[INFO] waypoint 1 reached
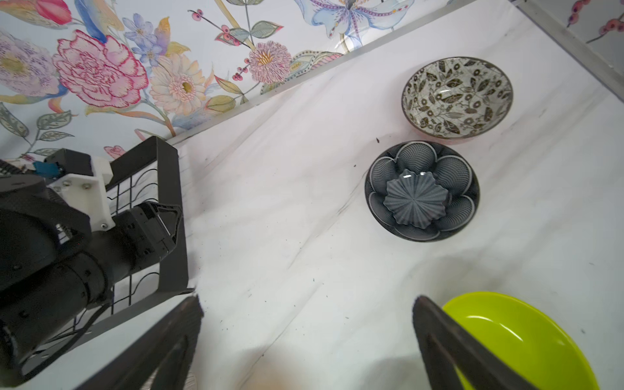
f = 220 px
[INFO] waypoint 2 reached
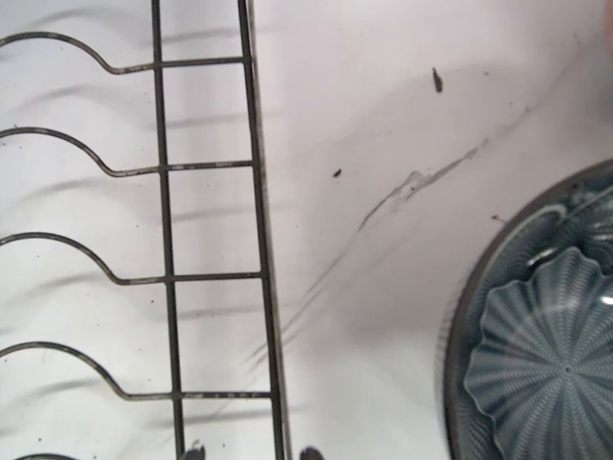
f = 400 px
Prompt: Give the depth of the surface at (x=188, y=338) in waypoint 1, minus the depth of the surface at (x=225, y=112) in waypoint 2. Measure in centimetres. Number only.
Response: -7.3

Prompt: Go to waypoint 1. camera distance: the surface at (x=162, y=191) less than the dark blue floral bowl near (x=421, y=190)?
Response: No

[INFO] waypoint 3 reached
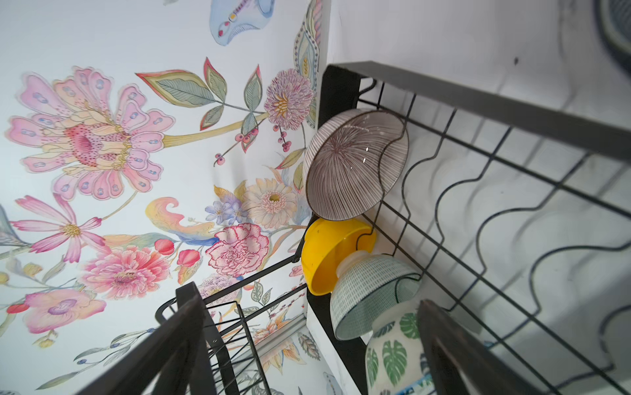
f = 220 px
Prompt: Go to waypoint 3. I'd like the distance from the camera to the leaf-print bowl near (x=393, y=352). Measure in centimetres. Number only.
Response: 18.5

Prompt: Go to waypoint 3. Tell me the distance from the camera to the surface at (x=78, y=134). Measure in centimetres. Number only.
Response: 25.1

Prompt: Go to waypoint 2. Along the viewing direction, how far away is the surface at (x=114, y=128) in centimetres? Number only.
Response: 14.9

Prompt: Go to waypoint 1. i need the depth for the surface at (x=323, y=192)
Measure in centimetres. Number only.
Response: 34.6

